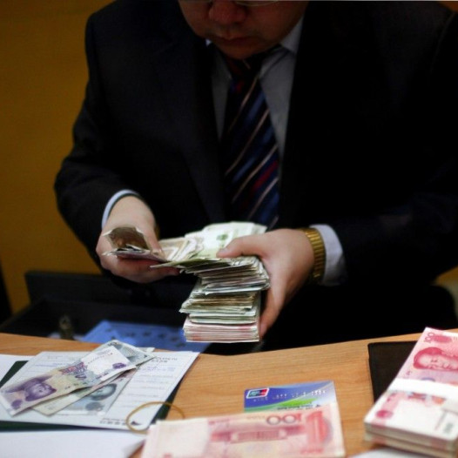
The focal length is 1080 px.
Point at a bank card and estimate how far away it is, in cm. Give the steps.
Pixel: (290, 396)
Edges: (245, 400), (335, 392)
Apparent span = √((335 − 245)² + (400 − 392)²) = 90 px
Actual span ≈ 8.7 cm
Depth = focal length × actual span / apparent span = 1080 × 8.7 / 90 = 104.4 cm
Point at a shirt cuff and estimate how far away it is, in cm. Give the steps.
Pixel: (332, 257)
Edges: (326, 225), (336, 286)
Apparent span = √((336 − 326)² + (286 − 225)²) = 62 px
Actual span ≈ 7.8 cm
Depth = focal length × actual span / apparent span = 1080 × 7.8 / 62 = 135.9 cm
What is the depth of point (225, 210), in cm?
153.1
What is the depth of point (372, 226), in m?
1.410
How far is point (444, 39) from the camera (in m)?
1.432
